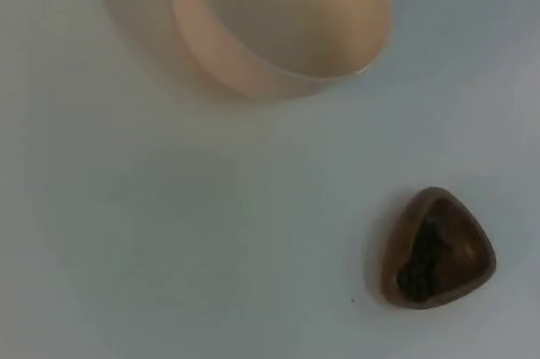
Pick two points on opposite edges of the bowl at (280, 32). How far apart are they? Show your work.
Real size ≈ 13.4 cm
Edges: (181, 32), (390, 32)
Size in the image = 390 - 181 = 209 px
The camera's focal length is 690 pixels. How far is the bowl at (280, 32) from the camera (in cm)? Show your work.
Depth = focal length * real size / size in the image = 690 * 13.4 / 209 = 44.2 cm
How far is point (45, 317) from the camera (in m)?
0.36
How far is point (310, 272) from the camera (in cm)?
43.9
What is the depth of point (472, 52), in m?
0.58
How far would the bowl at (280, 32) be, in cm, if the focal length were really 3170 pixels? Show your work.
Depth = focal length * real size / size in the image = 3170 * 13.4 / 209 = 203.2 cm
